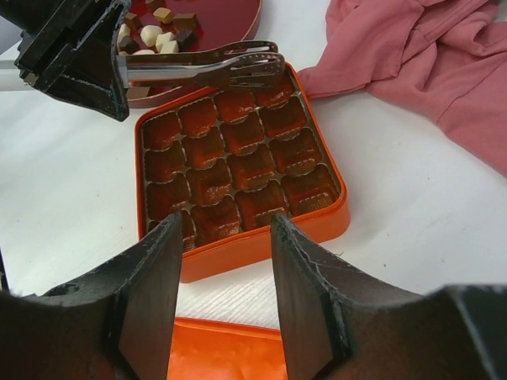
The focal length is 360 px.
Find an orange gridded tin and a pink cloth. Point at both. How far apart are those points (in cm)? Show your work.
Orange gridded tin: pixel (237, 165), depth ≈ 35.6 cm
Pink cloth: pixel (492, 76), depth ≈ 34.6 cm
Offset in the image plane ≈ 25.9 cm
Depth offset = 35.6 - 34.6 = 1.0 cm
Distance = sqrt(offset in the image plane^2 + depth offset^2) = sqrt(25.9^2 + 1.0^2) = 25.9 cm
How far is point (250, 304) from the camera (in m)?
0.319
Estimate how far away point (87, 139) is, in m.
0.508
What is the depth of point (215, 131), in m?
0.375
